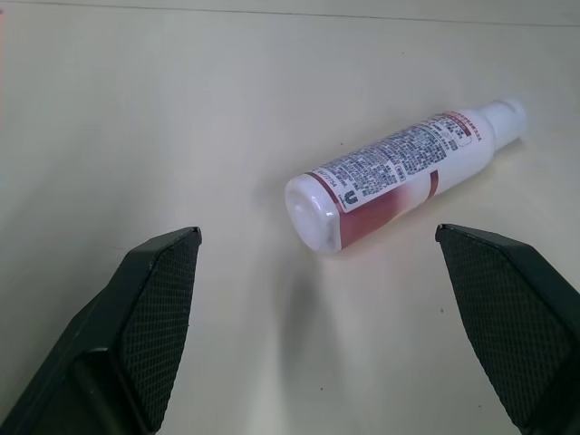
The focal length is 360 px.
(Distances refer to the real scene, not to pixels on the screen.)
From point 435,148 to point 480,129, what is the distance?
1.43 inches

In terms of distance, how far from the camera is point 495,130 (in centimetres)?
21.0

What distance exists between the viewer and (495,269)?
0.242 ft

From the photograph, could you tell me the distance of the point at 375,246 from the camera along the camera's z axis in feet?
0.63

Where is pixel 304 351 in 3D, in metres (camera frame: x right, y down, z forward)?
(0.008, 0.057, 0.153)

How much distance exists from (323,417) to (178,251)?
0.10m

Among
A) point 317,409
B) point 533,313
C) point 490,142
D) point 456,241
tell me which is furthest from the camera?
point 490,142

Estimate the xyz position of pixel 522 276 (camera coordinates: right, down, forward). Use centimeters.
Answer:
(4.4, 1.1, 6.6)

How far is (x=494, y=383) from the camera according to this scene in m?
0.07

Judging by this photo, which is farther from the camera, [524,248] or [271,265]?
[271,265]

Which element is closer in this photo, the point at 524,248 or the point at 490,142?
the point at 524,248

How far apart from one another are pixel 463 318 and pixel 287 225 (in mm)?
113

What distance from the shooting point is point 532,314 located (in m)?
0.06

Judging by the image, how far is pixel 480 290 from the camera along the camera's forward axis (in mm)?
80

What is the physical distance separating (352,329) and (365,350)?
0.41 inches

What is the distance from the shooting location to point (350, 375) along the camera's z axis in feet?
0.48

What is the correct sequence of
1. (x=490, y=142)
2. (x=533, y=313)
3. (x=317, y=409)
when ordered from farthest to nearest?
(x=490, y=142) > (x=317, y=409) > (x=533, y=313)

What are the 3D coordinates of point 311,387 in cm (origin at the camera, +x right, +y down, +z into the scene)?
(1.0, 6.9, 14.3)

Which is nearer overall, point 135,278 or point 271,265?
point 135,278

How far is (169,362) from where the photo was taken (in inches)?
2.86

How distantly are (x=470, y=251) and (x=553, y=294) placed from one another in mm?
23

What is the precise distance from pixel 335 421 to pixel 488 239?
3.77 inches

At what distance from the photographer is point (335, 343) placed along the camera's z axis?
0.15m
